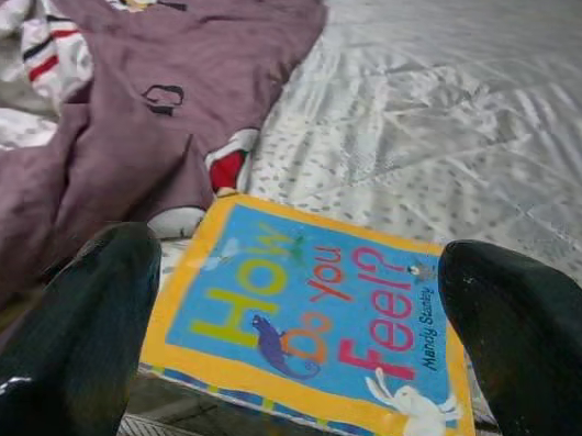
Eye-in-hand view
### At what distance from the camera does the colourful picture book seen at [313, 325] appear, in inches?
10.7 in.

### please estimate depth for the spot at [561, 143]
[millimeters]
544 mm.

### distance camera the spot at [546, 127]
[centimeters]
57.1 cm.

